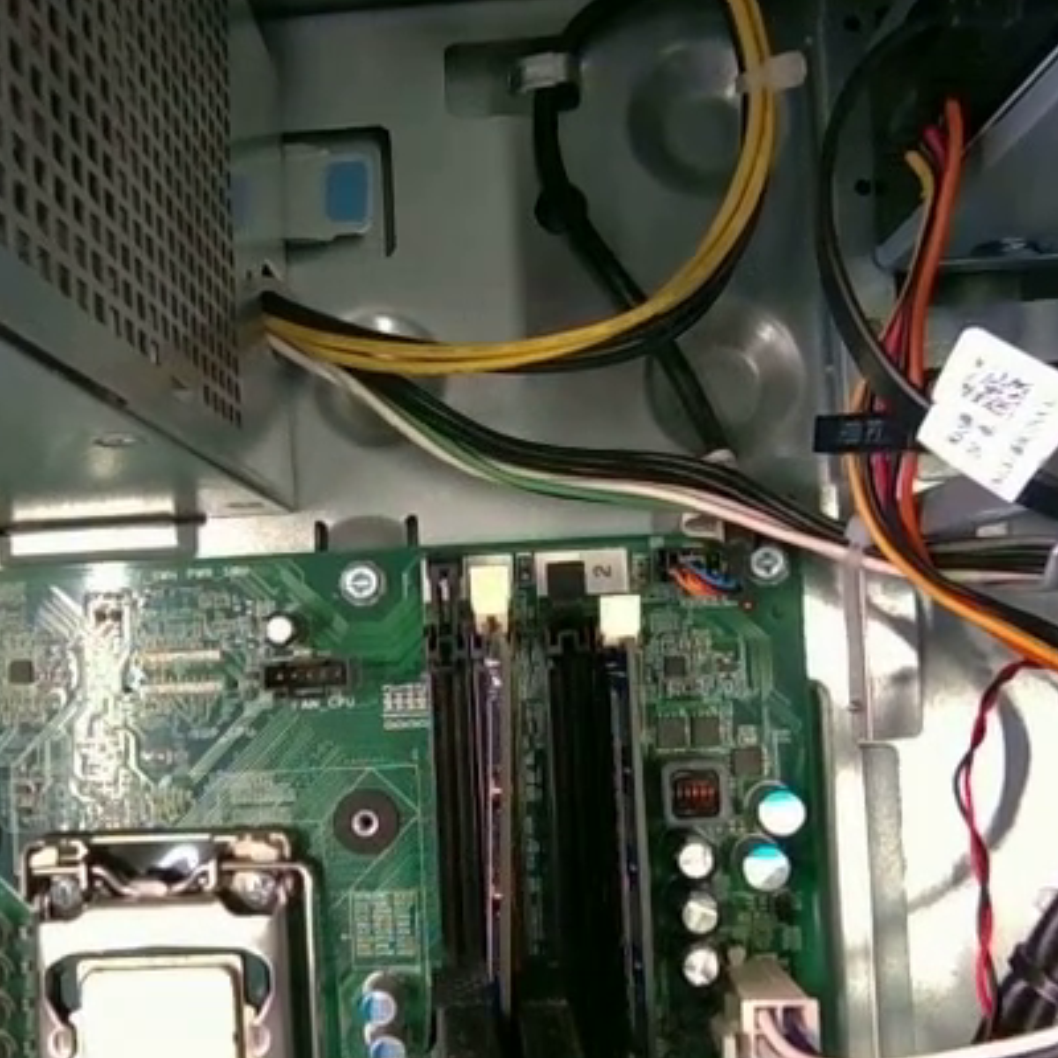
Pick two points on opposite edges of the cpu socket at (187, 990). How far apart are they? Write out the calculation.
Physical size ~ 5.0 cm
Opposite edges: (37, 1002), (319, 981)
Size in pixels = sqrt((319 - 37)**2 + (1002 - 981)**2) = 283 px
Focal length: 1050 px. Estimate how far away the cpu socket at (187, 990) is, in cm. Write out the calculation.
Depth = focal length * physical size / size in pixels = 1050 * 5.0 / 283 = 18.6 cm
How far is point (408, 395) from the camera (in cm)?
18.3
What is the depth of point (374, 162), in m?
0.204
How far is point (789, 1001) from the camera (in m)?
0.162
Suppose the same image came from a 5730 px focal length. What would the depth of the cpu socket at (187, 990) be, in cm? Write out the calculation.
Depth = focal length * physical size / size in pixels = 5730 * 5.0 / 283 = 101.2 cm
